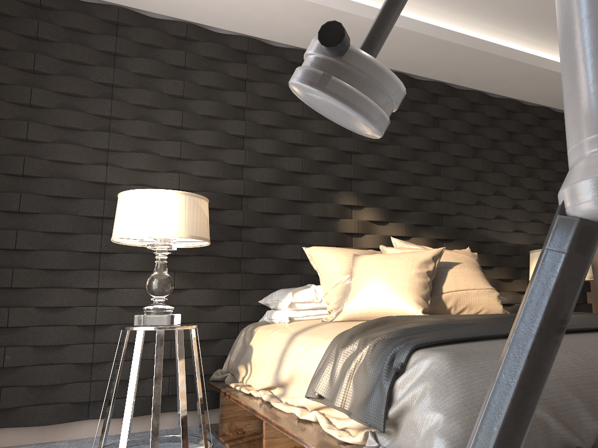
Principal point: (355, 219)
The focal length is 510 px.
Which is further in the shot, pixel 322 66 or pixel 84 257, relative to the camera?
pixel 84 257

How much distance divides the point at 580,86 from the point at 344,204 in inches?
133

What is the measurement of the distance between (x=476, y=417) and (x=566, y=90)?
112cm

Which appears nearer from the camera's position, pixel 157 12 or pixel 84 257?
pixel 84 257

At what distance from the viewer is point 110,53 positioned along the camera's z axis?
10.1 ft

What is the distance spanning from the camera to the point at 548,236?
28 cm

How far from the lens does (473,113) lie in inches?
170

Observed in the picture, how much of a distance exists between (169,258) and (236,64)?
1351 mm

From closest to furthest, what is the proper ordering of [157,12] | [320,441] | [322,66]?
[322,66], [320,441], [157,12]

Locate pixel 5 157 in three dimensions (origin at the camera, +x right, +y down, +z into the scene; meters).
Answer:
(-1.86, -0.33, 2.73)

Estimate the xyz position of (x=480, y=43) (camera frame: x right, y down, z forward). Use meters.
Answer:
(0.91, -1.27, 3.71)

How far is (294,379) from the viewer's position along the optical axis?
7.25ft

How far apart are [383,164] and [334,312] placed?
1486 millimetres

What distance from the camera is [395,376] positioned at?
149 cm

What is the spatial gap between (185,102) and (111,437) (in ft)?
6.52

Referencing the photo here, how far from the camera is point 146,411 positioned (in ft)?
9.37

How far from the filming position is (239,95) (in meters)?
3.38

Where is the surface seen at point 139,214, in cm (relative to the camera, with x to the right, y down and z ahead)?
(-100, -2, 237)

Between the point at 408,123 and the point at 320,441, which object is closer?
the point at 320,441

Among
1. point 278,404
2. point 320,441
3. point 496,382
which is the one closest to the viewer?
point 496,382

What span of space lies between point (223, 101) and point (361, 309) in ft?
5.66

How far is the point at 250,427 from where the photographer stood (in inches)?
108

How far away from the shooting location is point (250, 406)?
2.23 m
